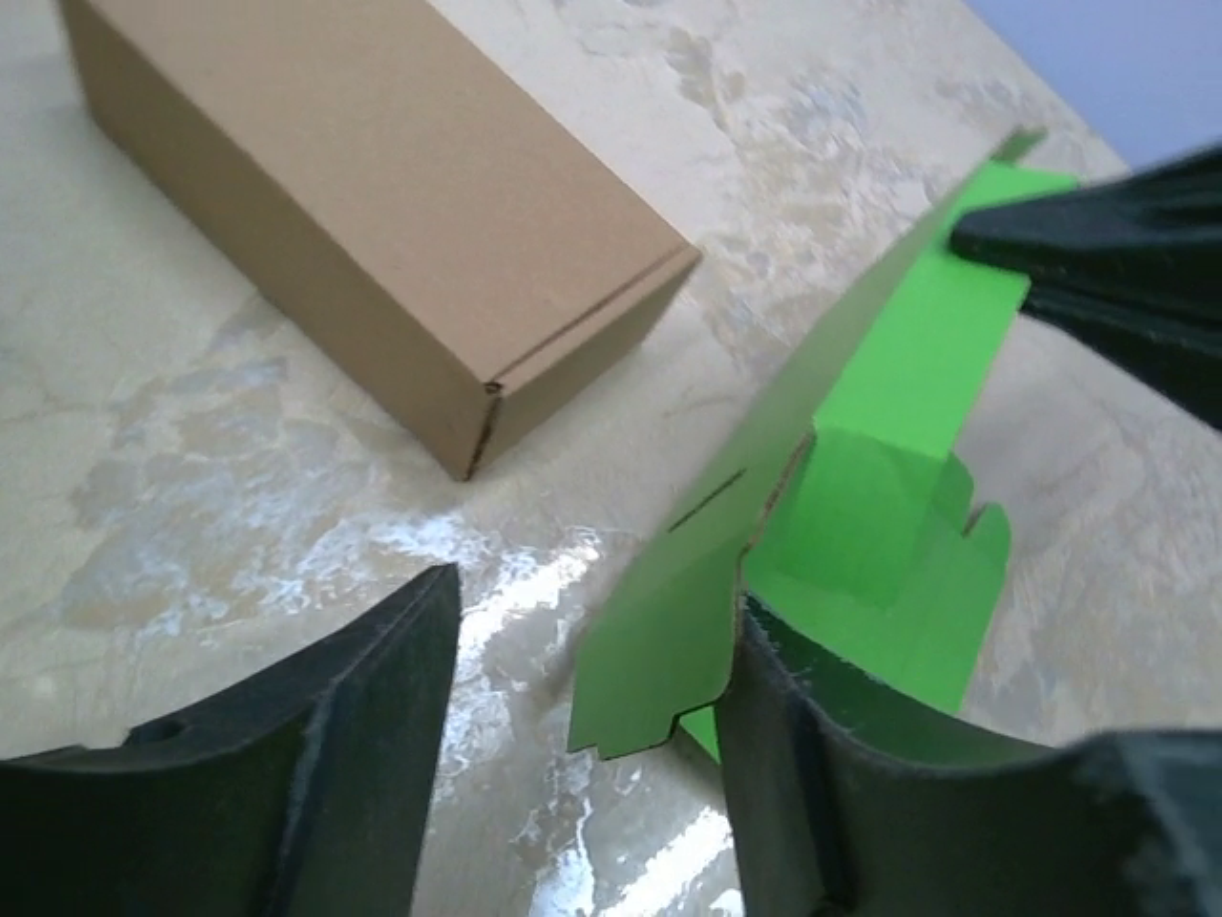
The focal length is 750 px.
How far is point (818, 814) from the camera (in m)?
0.069
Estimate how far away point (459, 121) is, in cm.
22.4
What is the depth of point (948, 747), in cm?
6.7
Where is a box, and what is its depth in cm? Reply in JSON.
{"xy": [451, 247], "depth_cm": 20.1}
